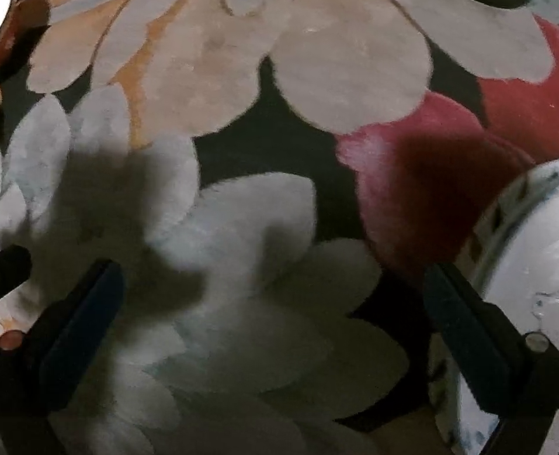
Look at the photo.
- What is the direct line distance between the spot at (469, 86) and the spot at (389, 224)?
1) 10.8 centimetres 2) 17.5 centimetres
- 1
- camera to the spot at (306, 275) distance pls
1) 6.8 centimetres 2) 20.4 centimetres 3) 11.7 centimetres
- 2
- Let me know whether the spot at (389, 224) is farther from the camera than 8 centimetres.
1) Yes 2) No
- 1
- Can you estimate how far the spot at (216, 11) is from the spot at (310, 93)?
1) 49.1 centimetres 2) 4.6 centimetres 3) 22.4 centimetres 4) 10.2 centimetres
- 4
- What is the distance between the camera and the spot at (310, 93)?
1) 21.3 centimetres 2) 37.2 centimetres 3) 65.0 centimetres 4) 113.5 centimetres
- 1
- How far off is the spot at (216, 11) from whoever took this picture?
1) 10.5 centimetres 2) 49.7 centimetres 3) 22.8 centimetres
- 3
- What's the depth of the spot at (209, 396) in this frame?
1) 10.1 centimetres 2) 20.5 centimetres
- 2
